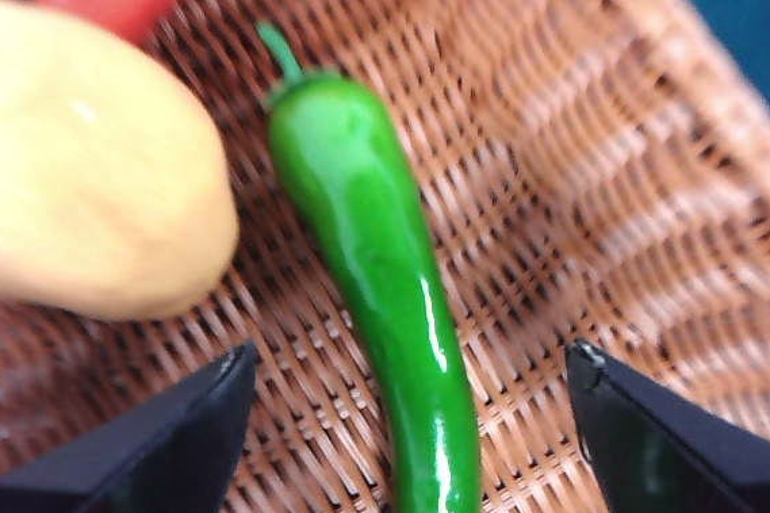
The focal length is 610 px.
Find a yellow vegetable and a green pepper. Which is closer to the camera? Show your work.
Yellow vegetable: pixel (85, 171), depth ≈ 12.5 cm
Green pepper: pixel (383, 320), depth ≈ 15.1 cm
Comparison: 12.5 < 15.1
Closer to the camera: yellow vegetable
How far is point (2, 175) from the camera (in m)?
0.12
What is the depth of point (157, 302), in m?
0.14
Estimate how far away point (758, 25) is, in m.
0.20
